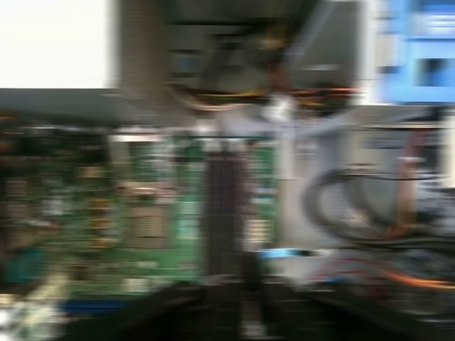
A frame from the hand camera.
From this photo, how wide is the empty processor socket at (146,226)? About 0.040 m.
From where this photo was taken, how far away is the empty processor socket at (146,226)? About 0.268 m.
